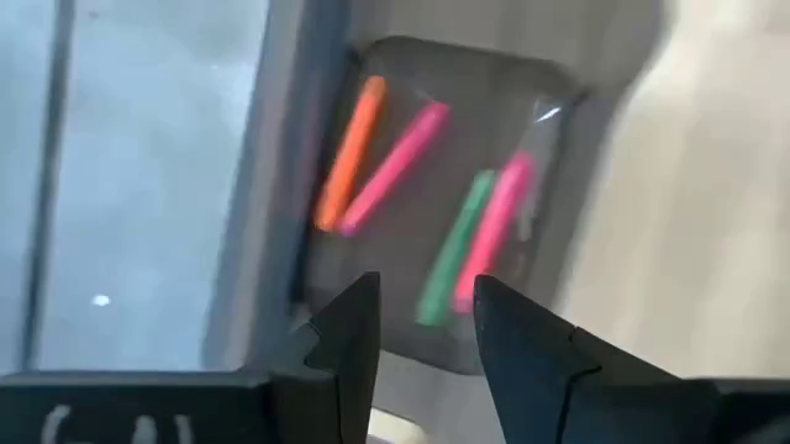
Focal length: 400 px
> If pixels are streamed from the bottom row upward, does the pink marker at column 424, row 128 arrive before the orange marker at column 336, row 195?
No
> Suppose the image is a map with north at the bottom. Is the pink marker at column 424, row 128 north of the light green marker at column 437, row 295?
No
